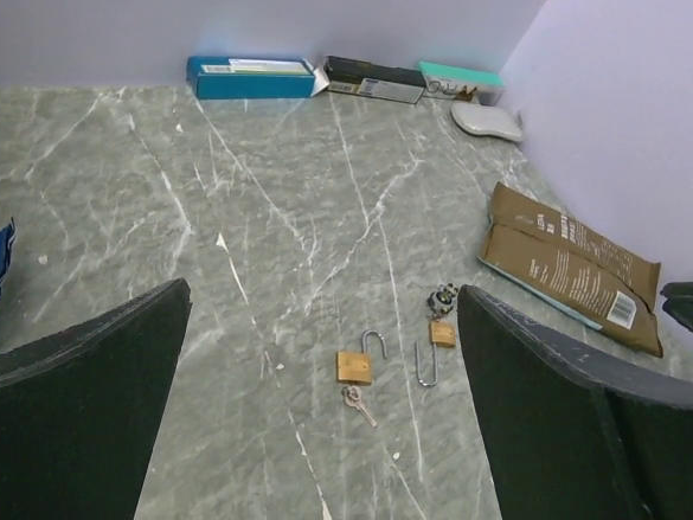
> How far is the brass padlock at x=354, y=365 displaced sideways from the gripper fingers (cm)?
right by 2 centimetres
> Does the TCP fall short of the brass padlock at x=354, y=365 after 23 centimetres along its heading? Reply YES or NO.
NO
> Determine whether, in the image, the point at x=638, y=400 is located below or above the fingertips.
below
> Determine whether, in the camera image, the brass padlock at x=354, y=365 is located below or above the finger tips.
below
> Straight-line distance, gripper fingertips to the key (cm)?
approx. 35 centimetres
